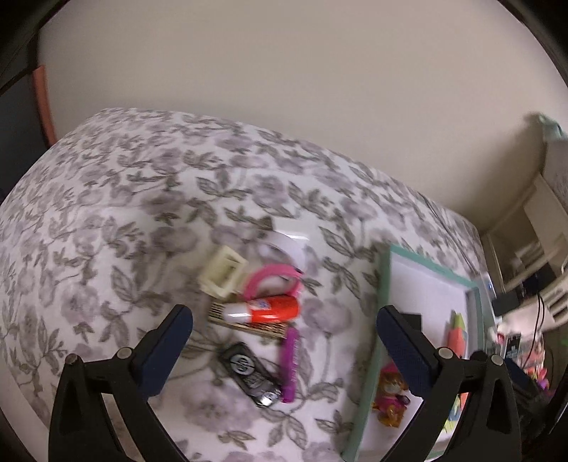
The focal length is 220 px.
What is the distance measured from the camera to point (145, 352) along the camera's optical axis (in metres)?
0.065

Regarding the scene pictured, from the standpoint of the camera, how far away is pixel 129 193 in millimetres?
282

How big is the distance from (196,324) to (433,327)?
1.054 feet

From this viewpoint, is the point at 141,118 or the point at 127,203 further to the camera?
the point at 141,118

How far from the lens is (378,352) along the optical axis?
201 mm

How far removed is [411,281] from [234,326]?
260 millimetres

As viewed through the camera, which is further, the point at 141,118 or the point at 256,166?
the point at 141,118

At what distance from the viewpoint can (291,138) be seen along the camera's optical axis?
44.4 cm

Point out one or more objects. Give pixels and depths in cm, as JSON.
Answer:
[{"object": "bedspread", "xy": [107, 220], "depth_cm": 24.7}]

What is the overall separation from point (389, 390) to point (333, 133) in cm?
46.7

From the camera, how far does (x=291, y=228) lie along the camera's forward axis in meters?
0.265

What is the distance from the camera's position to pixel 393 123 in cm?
37.0

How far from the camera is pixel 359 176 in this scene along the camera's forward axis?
0.411m

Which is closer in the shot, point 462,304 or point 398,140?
point 462,304

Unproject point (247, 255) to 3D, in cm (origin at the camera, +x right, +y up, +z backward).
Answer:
(-4.4, -1.4, -26.7)

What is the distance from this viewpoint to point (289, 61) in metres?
0.332

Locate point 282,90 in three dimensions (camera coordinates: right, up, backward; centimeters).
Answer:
(-0.1, 32.9, -38.5)

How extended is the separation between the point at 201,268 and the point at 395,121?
1.500ft
